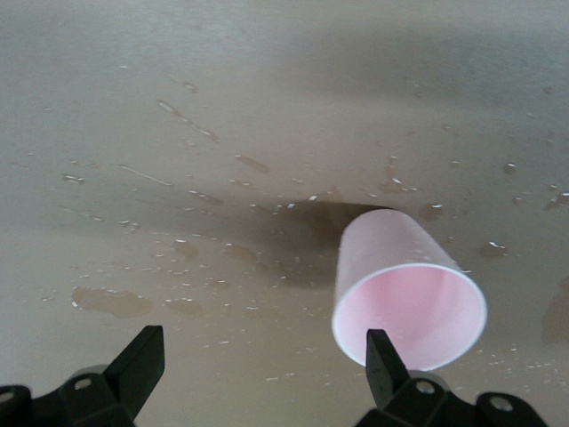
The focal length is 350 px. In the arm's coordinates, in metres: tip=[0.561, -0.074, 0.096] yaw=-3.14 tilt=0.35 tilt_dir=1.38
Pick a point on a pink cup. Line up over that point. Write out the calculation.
Pink cup: at (439, 309)
Where the gripper would land: (283, 240)
Error right in the image ~ 0.098 m
Error up in the image ~ -0.012 m
Image right, in the arm's axes = (cos(yaw), sin(yaw)) = (cos(-3.14), sin(-3.14)) = (-1.000, -0.002)
Image up, in the arm's axes = (-sin(yaw), cos(yaw)) = (0.002, -1.000)
Move = error right * image right + error up * image up = 0.098 * (-1.000, -0.002) + (-0.012) * (0.002, -1.000) = (-0.098, 0.012) m
New position = tip + move = (0.561, -0.074) + (-0.098, 0.012) = (0.463, -0.062) m
Length of the move = sqrt((-0.098)**2 + 0.012**2) = 0.099 m
Lined up before the move (within 0.02 m)? 0.099 >= 0.02, so no
